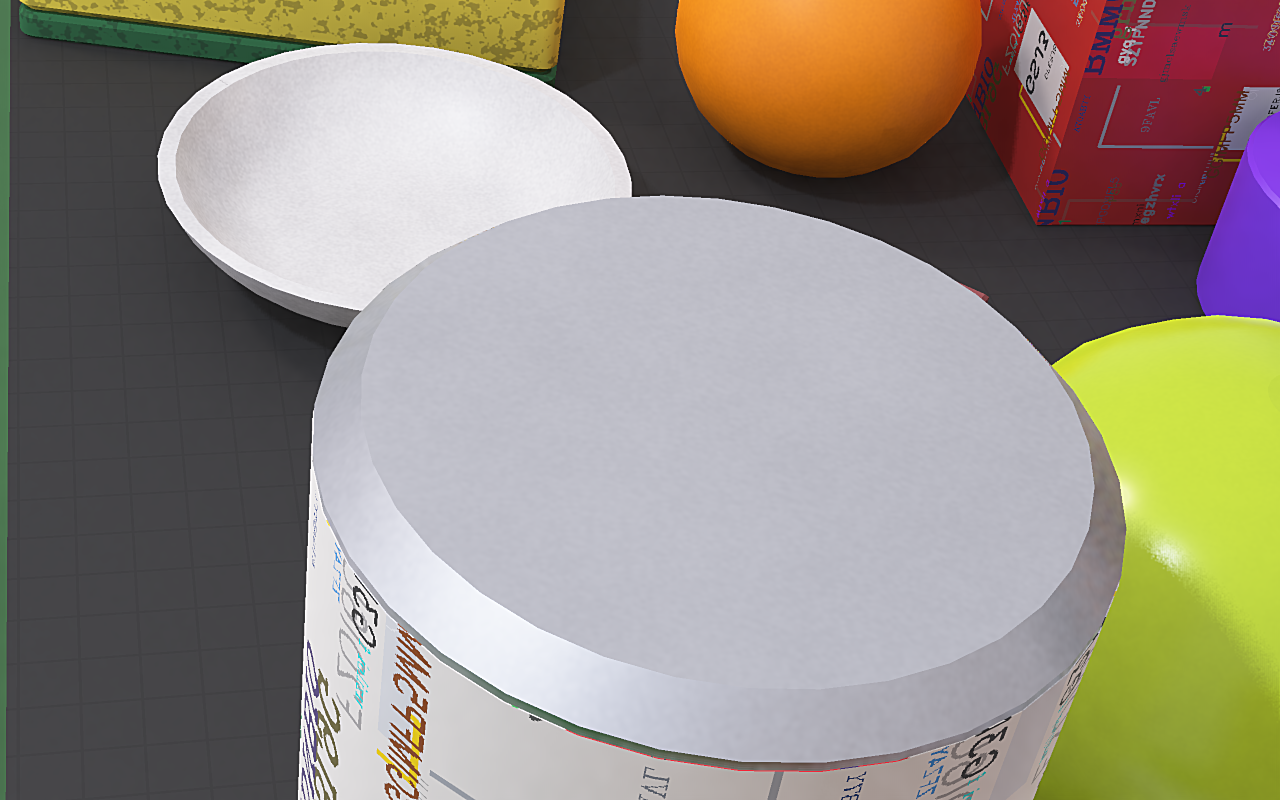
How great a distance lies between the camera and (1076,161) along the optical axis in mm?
403

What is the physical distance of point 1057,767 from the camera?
0.257 m

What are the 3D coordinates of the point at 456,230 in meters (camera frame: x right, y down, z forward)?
(-0.034, -0.031, 0.380)

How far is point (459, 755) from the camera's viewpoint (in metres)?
0.170

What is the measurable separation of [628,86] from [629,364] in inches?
9.93

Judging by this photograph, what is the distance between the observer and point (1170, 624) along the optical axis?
0.800 ft

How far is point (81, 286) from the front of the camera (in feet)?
1.180

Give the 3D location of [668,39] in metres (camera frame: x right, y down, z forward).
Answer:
(0.006, -0.078, 0.449)

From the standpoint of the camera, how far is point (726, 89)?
0.390 meters

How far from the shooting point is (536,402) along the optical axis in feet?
0.599

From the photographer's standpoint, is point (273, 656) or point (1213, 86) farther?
point (1213, 86)

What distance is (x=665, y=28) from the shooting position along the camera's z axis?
453 millimetres

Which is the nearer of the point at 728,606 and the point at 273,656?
the point at 728,606

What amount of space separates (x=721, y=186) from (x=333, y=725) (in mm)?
238

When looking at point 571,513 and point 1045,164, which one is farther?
point 1045,164

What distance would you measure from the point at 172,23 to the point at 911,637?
0.945 feet

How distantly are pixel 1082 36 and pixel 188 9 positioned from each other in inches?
6.87
